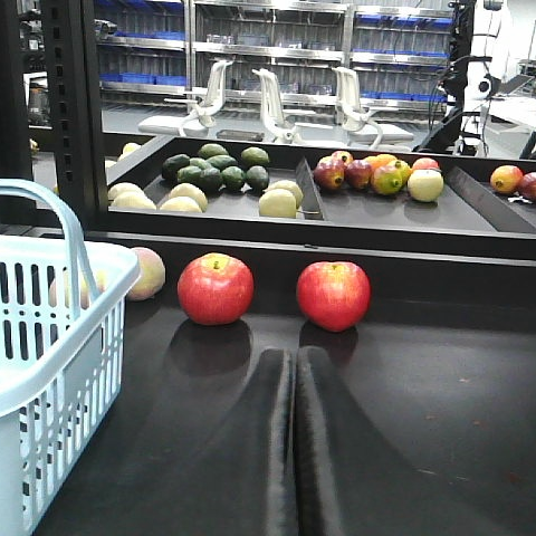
Prompt: Which of the red apple at x=214, y=285 or the basket at x=29, y=385 is the shorter distance from the camera?
Response: basket

Prompt: How wide does the red apple at x=214, y=285 measure? In metres, please. Leave out the unit.
Response: 0.097

Prompt: dist the basket at x=29, y=385 to the red apple at x=214, y=285? In metres, please. Leave out the unit.
Response: 0.360

